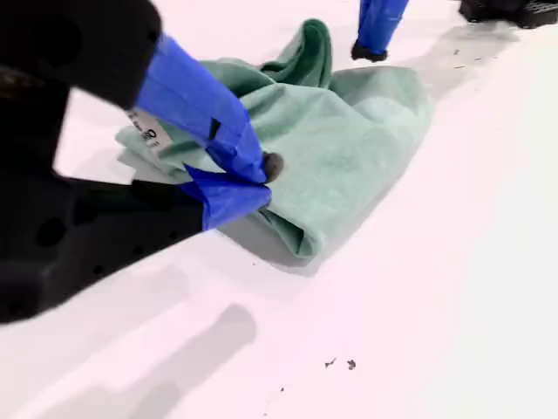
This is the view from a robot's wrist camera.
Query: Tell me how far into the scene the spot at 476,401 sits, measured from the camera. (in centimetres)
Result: about 9.2 cm
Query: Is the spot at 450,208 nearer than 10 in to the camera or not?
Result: yes
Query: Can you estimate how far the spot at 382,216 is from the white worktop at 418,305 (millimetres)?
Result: about 40 mm
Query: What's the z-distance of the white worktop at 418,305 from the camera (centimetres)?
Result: about 11.1 cm
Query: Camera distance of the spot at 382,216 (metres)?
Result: about 0.139 m
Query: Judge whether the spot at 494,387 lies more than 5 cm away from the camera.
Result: yes
